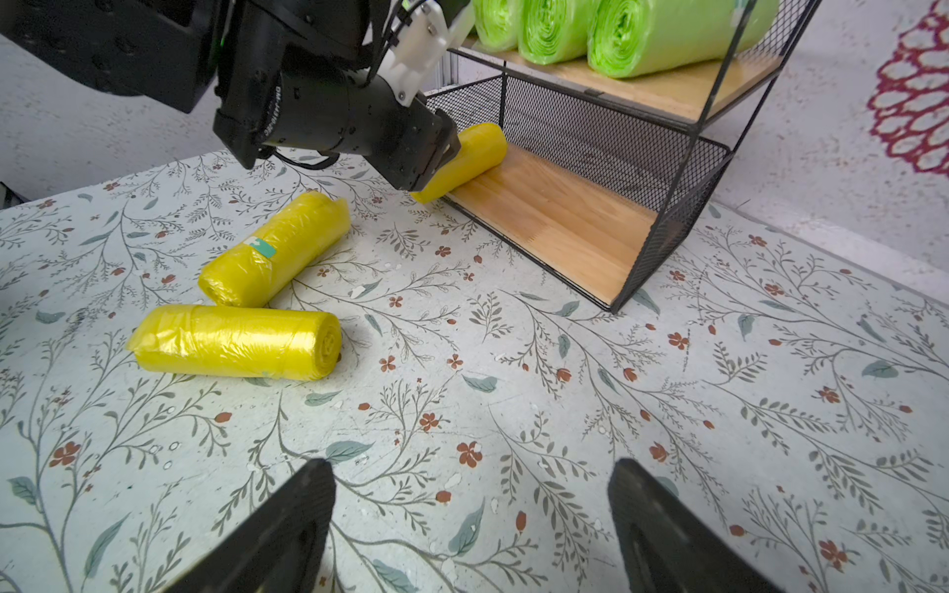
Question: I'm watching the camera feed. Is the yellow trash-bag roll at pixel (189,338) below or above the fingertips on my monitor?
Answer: The yellow trash-bag roll at pixel (189,338) appears above the fingertips in the photo.

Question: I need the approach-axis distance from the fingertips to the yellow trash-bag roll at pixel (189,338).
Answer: In the gripper's forward direction, the gap from the tips to the yellow trash-bag roll at pixel (189,338) measures 13.0 centimetres.

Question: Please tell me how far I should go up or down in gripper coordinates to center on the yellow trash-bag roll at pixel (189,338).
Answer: For the arm to point straight at the yellow trash-bag roll at pixel (189,338), its up/down shift in the tool frame is 4.5 centimetres down.

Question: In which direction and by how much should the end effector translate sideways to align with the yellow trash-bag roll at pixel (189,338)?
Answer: Measured left/right from the fingertips, the yellow trash-bag roll at pixel (189,338) sits 20.0 centimetres to the left.

